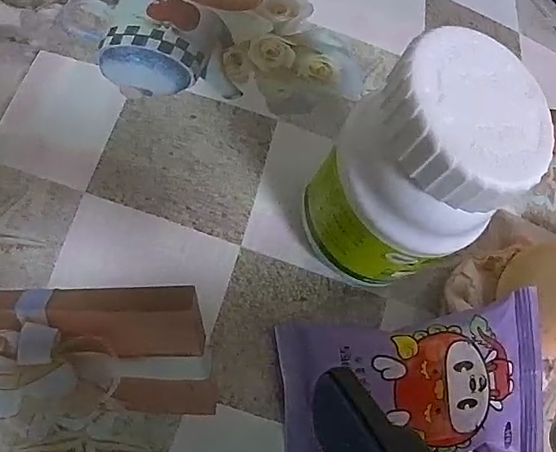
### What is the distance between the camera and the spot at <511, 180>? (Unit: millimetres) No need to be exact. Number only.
128

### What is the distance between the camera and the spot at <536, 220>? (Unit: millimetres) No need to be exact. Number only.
254

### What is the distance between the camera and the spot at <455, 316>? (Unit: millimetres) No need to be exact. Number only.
192

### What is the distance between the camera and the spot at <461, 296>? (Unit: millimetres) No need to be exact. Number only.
213

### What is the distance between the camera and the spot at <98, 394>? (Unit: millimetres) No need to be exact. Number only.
184

